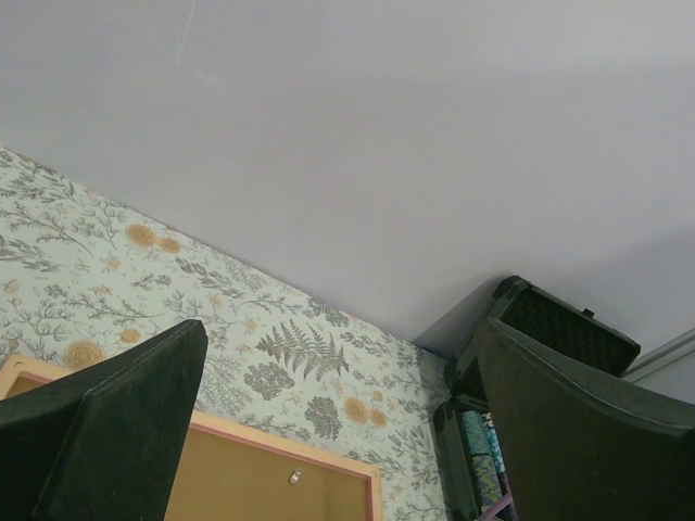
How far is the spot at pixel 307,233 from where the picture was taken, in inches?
About 27.2 in from the camera.

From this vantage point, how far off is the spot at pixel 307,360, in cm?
The spot at pixel 307,360 sits about 67.3 cm away.

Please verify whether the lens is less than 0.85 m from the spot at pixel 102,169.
yes

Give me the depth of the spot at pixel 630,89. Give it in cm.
I'd say 54.8 cm.

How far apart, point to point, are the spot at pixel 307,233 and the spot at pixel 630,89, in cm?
Looks like 44.9 cm.

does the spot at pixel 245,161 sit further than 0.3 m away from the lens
yes

